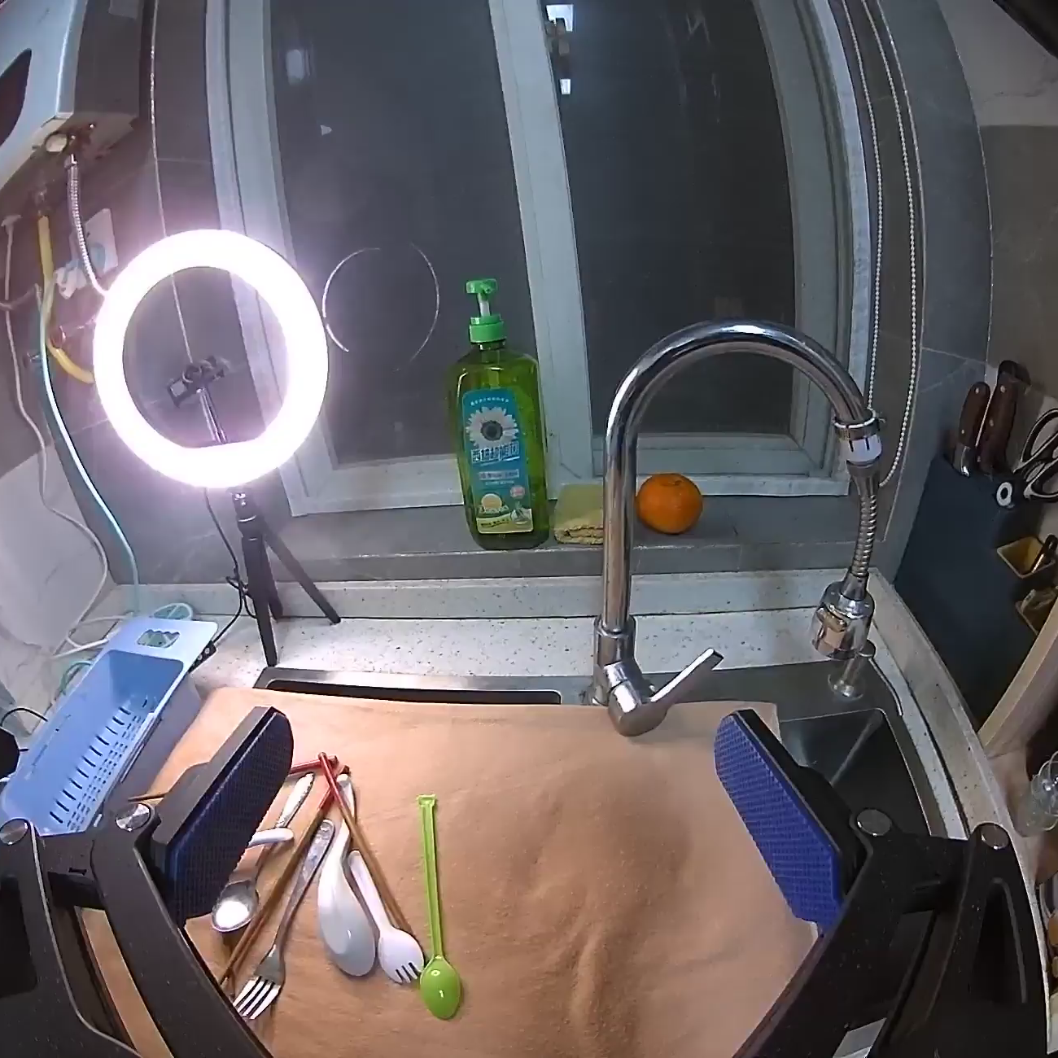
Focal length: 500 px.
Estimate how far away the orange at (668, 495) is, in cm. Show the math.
Actual size: about 6.8 cm
Endpoints: (668, 473), (668, 535)
Size in the image = 535 - 473 = 62 px
Distance = focal length * actual size / size in the image = 500 * 6.8 / 62 = 54.8 cm
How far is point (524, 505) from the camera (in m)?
0.520
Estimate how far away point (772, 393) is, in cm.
58.0
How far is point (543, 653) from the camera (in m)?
0.539
